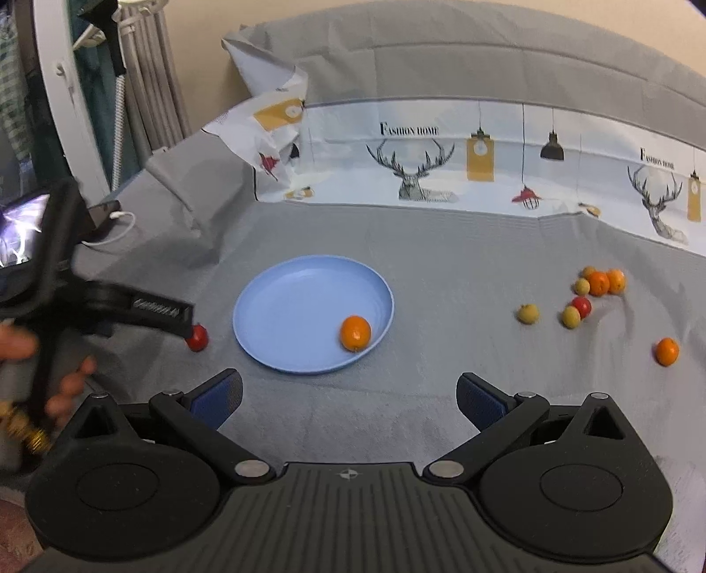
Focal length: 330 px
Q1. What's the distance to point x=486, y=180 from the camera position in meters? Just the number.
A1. 0.632

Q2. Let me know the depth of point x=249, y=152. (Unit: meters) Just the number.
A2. 0.579

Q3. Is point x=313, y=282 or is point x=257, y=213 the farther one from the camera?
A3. point x=257, y=213

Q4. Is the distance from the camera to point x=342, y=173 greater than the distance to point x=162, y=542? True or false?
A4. True.

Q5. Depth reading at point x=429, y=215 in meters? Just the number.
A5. 0.569

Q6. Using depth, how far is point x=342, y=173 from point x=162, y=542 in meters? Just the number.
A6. 0.738

